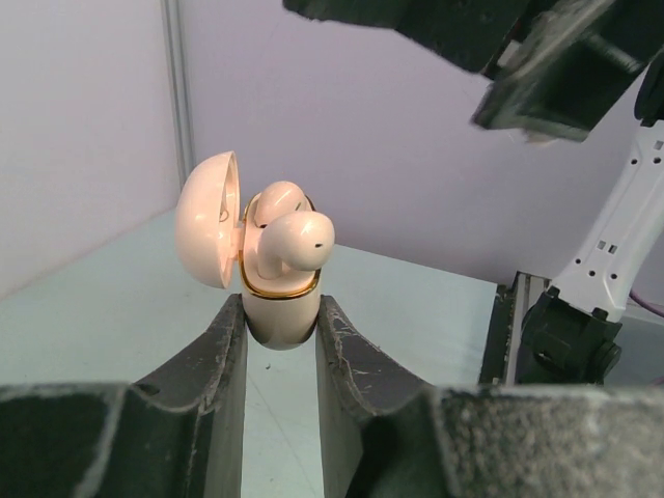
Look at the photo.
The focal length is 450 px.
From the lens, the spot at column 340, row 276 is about 78.9 cm away.
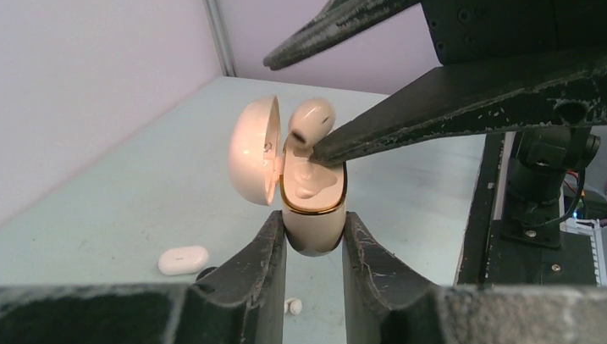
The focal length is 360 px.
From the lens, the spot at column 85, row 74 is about 71.6 cm away.
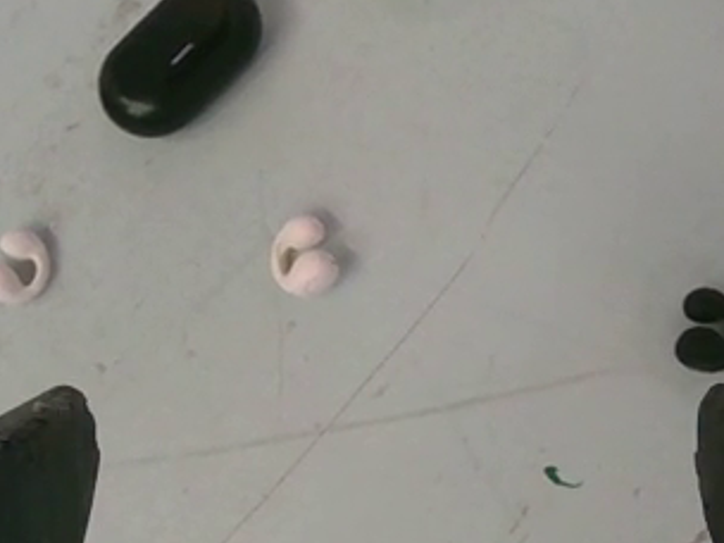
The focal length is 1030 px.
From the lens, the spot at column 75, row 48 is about 39.8 cm away.
